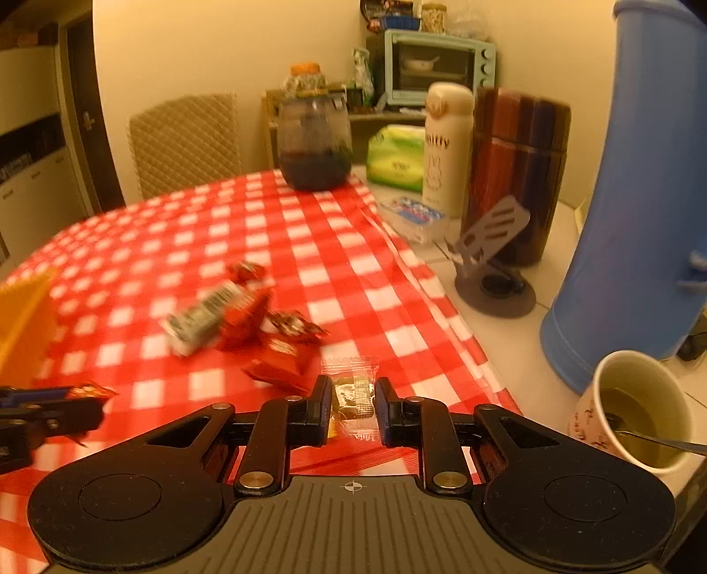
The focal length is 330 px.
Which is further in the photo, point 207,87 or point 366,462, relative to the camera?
point 207,87

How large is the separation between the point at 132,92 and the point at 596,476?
1647 millimetres

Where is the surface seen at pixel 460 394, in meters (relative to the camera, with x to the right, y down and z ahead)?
(0.080, 0.066, 0.228)

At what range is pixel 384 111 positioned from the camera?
104.2 cm

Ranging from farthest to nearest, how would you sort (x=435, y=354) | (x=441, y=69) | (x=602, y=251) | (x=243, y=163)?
(x=243, y=163)
(x=441, y=69)
(x=435, y=354)
(x=602, y=251)

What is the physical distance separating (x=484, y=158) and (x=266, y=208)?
1.080 feet

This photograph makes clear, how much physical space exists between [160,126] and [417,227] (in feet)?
3.650

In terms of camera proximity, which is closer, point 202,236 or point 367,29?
point 202,236

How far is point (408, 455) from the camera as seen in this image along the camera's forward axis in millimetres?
194

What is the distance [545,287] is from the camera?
327 millimetres

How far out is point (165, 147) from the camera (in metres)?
0.982

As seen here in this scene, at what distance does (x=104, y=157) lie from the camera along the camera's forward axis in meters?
2.277

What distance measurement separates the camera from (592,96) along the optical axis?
1.979ft

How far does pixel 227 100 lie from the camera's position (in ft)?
3.171

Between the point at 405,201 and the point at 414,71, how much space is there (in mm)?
919

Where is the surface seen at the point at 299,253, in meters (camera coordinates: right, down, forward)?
(-0.062, -0.060, 0.380)

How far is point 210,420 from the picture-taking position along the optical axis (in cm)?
8.3

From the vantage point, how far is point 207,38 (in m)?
0.919

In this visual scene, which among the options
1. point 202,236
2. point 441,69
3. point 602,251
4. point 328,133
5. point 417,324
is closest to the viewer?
point 602,251

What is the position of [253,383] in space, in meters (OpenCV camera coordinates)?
(-0.076, 0.060, 0.243)

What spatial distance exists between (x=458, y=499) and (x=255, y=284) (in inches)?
12.39

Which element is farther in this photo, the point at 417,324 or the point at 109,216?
the point at 109,216

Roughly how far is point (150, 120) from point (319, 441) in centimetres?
130.9
